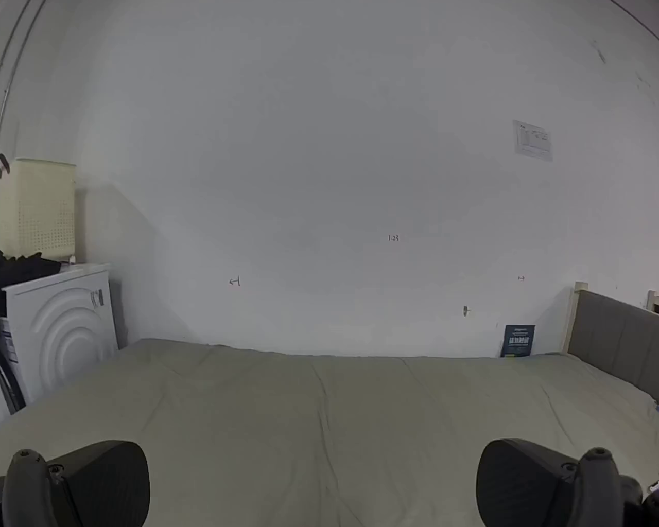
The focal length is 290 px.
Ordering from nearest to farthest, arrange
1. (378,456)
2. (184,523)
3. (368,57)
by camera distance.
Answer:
(184,523) → (378,456) → (368,57)

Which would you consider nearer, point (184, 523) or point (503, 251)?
point (184, 523)

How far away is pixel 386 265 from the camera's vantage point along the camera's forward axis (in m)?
1.158

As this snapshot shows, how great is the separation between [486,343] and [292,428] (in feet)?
3.199

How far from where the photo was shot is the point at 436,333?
3.847 ft

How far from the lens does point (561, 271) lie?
1.129 meters

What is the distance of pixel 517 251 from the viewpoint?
1.133 meters

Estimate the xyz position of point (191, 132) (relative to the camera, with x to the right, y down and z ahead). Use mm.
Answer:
(-597, -601, 1131)

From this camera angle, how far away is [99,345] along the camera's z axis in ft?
3.182

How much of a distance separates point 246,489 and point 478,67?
1696 mm

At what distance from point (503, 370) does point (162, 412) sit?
1.151m

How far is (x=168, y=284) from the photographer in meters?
1.198

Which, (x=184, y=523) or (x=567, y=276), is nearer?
(x=184, y=523)

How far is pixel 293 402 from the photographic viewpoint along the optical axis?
73.4 centimetres

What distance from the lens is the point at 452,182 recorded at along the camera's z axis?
112.0 cm

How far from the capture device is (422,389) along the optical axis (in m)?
0.822

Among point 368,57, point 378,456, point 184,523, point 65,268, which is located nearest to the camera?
point 184,523

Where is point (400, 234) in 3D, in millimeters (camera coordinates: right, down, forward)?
(283, -117, 1147)

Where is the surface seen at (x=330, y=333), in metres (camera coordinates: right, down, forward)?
(0.004, 0.287, 1.183)

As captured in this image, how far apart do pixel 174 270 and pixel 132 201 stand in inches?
16.20

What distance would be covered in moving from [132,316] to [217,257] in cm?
57.5

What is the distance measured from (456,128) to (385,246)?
605 mm

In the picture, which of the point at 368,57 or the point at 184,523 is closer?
the point at 184,523
